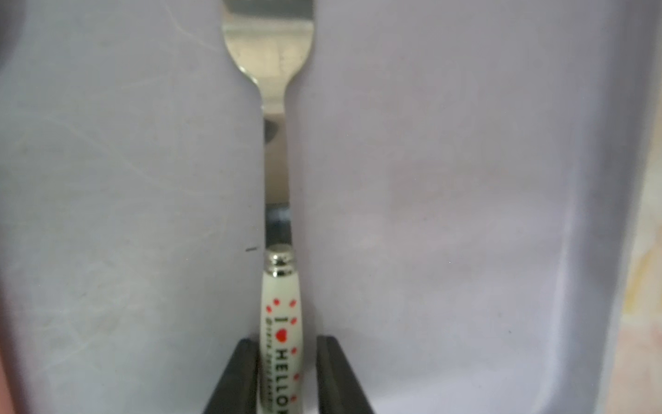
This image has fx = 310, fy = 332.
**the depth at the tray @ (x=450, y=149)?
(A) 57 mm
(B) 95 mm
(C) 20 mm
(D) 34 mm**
B

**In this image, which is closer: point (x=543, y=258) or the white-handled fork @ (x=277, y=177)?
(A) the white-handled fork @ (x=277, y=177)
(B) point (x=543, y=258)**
A

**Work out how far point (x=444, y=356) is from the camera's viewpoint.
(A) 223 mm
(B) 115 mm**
B

